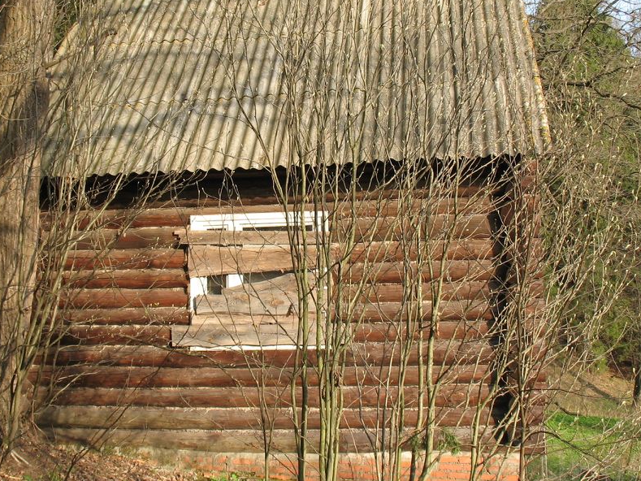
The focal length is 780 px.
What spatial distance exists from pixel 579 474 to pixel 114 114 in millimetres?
5609

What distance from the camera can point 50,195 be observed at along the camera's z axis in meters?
7.67

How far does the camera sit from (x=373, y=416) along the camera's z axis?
22.7 ft

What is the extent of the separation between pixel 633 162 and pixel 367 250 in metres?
7.73

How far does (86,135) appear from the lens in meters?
6.97

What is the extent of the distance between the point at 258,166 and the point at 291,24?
111 inches

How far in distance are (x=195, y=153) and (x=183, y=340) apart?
1845 mm

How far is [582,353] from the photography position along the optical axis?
17.2ft

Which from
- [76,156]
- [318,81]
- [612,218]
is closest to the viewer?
[318,81]

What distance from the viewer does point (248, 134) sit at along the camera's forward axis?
25.5ft

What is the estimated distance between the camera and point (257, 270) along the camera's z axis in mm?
7399

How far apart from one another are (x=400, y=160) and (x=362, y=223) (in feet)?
9.31

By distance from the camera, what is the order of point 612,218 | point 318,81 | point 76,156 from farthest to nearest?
point 76,156
point 612,218
point 318,81

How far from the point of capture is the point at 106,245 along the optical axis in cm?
774

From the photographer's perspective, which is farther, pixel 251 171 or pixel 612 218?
pixel 251 171

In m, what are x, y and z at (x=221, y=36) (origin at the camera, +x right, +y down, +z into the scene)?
(-1.21, -2.49, 9.40)

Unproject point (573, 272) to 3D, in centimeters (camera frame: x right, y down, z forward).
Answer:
(166, 21, 529)

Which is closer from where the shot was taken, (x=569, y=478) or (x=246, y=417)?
(x=569, y=478)

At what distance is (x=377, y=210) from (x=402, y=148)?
0.62 metres

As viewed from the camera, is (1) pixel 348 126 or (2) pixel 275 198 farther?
(2) pixel 275 198

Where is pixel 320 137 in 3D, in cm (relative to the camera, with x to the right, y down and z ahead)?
(0, -54, 412)

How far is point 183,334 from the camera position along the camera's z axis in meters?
7.72

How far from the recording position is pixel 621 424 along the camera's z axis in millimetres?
5272
